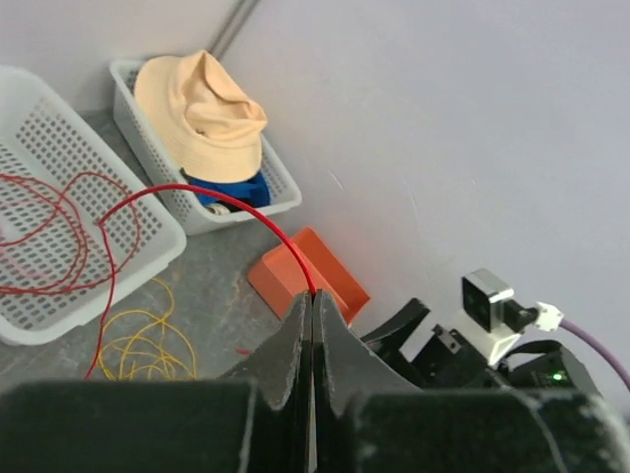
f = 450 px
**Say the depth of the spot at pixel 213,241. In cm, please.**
80.7

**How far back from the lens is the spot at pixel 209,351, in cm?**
67.2

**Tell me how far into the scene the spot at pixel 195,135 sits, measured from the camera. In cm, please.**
73.9

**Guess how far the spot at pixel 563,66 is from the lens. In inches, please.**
25.5

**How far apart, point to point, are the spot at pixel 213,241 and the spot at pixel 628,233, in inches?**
26.5

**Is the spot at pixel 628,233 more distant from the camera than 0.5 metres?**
Yep

